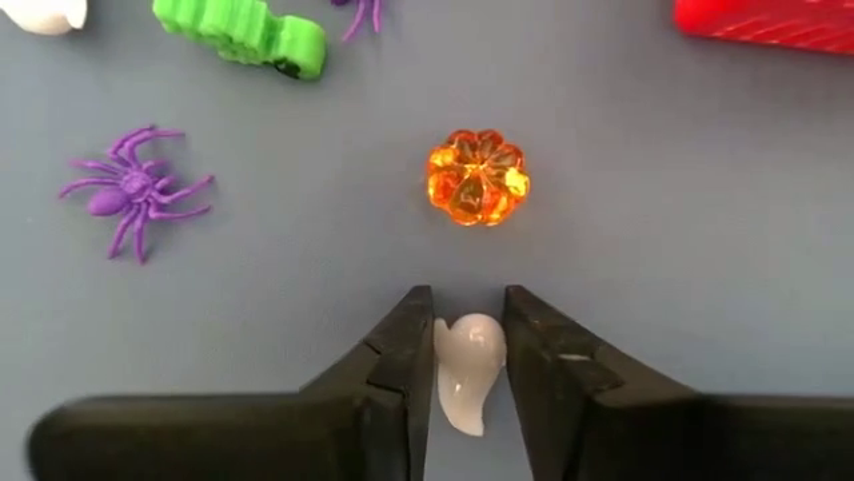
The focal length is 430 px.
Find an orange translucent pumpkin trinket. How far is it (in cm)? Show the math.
Location: (477, 177)
Endpoints: (426, 178), (529, 178)
Size in pixels = 529 - 426 = 103 px
Physical size ~ 2.3 cm
Distance = focal length * physical size / size in pixels = 430 * 2.3 / 103 = 9.6 cm
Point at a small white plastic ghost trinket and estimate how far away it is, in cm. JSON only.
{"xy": [466, 368], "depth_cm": 9.8}
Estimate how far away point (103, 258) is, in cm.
10.5
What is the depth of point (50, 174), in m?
0.103
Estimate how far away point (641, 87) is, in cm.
10.9
